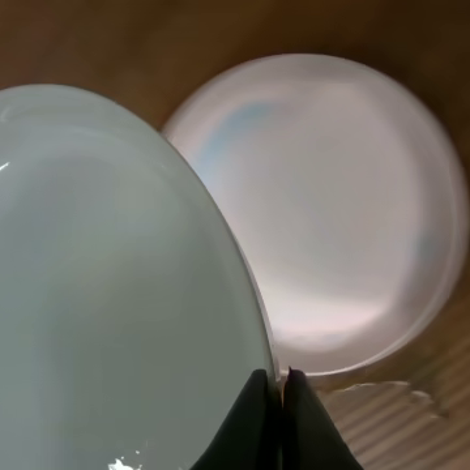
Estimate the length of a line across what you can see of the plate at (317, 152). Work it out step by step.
True size ≈ 18.6 cm
Edges: (267, 57), (408, 340)
Size in the image = sqrt((408 - 267)^2 + (340 - 57)^2) = 316 px
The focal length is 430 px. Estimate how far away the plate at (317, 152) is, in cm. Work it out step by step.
Distance = focal length * true size / size in the image = 430 * 18.6 / 316 = 25.3 cm
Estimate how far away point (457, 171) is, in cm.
23.4
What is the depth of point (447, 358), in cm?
25.0
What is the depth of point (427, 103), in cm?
23.5
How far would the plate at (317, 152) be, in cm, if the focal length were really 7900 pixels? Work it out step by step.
Distance = focal length * true size / size in the image = 7900 * 18.6 / 316 = 465.0 cm
